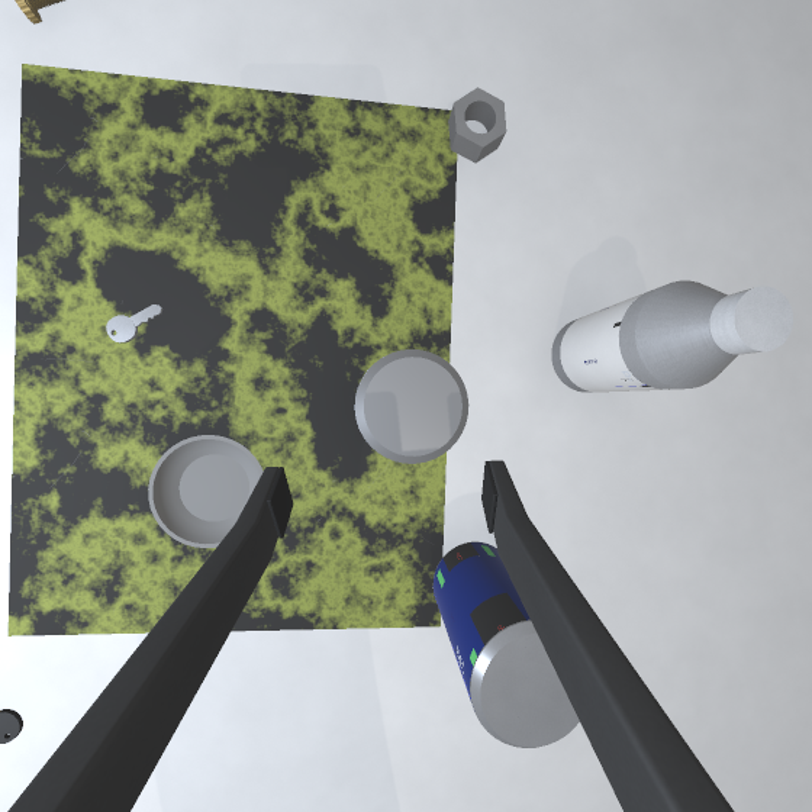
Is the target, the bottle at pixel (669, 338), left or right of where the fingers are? right
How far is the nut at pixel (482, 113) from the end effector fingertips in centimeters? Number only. 31.1
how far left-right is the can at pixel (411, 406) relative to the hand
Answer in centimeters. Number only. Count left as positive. -1.0
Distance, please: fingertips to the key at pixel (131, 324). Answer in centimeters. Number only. 26.1
